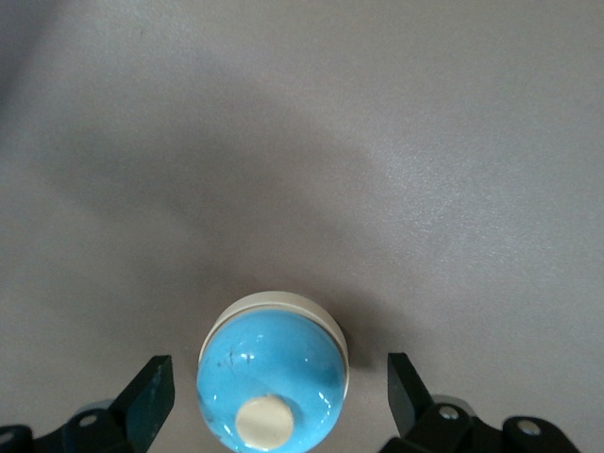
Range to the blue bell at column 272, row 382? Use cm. About 12.4 centimeters
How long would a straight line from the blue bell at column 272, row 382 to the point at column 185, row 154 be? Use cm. About 9.6 centimeters
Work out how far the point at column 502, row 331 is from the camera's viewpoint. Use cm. About 15.9 centimeters
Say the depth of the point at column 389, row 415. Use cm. About 16.6 centimeters
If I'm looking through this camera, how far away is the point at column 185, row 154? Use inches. About 6.0 inches
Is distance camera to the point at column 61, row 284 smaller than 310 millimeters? Yes
